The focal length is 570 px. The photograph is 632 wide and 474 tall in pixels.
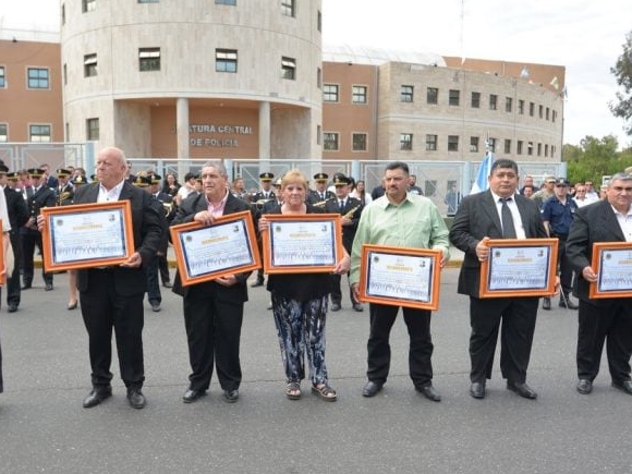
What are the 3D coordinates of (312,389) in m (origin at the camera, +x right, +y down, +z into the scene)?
(-0.04, 1.37, 5.11)

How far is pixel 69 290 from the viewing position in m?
9.08

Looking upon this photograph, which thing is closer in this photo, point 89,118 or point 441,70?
point 89,118

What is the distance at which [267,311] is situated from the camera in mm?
8487

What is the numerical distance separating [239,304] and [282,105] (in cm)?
3095

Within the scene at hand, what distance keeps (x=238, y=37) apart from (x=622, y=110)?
27325mm

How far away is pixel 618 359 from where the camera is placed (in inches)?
210

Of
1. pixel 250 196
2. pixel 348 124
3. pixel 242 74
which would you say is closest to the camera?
pixel 250 196

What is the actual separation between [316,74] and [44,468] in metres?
34.9

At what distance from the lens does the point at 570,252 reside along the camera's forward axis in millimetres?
5398

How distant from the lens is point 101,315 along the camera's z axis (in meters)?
4.66

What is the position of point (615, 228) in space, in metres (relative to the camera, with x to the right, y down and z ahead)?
(2.73, -0.08, 5.32)

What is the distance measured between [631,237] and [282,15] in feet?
101

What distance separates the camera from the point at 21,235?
955 cm

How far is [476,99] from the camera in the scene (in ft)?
159

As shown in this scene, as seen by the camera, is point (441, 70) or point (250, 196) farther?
point (441, 70)

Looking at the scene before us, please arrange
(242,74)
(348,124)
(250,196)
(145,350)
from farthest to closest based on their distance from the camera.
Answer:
(348,124) → (242,74) → (250,196) → (145,350)

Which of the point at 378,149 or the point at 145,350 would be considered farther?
the point at 378,149

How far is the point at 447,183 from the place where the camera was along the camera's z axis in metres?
18.7

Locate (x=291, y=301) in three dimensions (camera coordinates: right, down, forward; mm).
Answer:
(-213, 555, 4907)

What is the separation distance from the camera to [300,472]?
364 centimetres

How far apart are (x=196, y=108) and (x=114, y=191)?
3121cm

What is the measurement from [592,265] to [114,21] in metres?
31.5
